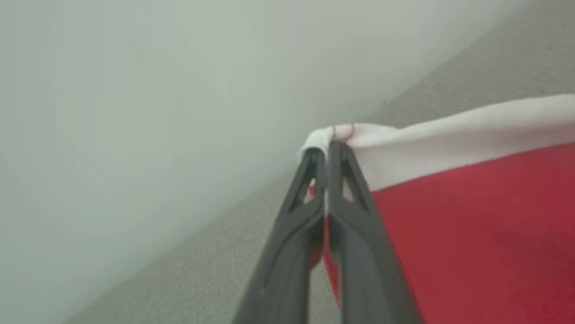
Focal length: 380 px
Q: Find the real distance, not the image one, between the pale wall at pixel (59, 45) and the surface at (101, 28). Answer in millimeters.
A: About 43 millimeters.
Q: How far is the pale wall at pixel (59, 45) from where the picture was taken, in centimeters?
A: About 38.5 centimeters.
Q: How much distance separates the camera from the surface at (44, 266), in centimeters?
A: About 47.3 centimeters.
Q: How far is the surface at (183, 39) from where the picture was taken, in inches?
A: About 16.5 inches.
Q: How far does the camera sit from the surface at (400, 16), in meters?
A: About 0.493 meters.
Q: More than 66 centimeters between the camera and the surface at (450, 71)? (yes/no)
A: No.
